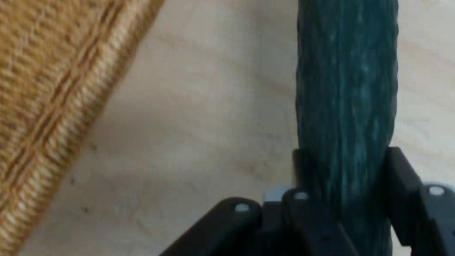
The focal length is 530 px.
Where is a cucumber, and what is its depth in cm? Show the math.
Position in the image: (345, 67)
Edge pixels: (296, 83), (397, 83)
Size in pixels = 397 - 296 = 101 px
Physical size ≈ 3.5 cm
Depth = focal length × physical size / size in pixels = 530 × 3.5 / 101 = 18.4 cm
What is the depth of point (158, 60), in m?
0.272
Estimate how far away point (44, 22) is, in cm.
26.8
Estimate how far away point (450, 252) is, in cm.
11.2
